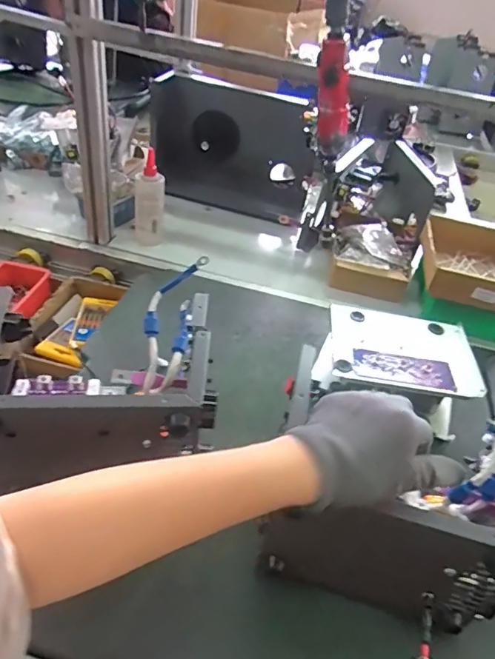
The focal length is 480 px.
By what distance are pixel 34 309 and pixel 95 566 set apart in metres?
0.600

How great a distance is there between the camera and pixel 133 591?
44.1 centimetres

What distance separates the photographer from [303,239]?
3.222 ft

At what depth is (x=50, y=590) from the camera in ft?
0.996

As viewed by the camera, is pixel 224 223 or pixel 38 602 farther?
pixel 224 223

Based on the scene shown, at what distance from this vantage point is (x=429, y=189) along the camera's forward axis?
1003 millimetres

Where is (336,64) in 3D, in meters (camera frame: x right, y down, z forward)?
(0.111, -0.330, 0.594)

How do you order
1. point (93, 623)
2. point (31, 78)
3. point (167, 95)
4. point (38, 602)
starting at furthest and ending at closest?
point (31, 78) → point (167, 95) → point (93, 623) → point (38, 602)

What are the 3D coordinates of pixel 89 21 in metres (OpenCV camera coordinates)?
(-0.224, -0.436, 0.675)

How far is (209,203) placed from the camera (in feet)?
3.587

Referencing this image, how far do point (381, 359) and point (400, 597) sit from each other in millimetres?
299

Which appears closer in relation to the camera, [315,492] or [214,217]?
[315,492]

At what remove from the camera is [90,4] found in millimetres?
687

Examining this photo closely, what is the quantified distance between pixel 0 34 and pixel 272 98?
1124 millimetres

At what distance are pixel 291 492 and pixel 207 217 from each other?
865 millimetres

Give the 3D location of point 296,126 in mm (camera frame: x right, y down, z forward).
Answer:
(107, -447, 1053)

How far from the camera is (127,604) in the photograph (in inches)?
17.07

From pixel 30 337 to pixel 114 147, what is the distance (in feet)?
1.770

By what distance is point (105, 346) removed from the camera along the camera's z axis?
2.425 ft

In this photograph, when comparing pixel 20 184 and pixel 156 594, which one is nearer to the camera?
pixel 156 594

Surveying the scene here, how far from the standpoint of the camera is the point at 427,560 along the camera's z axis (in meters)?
0.439

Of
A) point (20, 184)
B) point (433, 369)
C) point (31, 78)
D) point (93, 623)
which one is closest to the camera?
point (93, 623)

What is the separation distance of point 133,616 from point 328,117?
0.616m
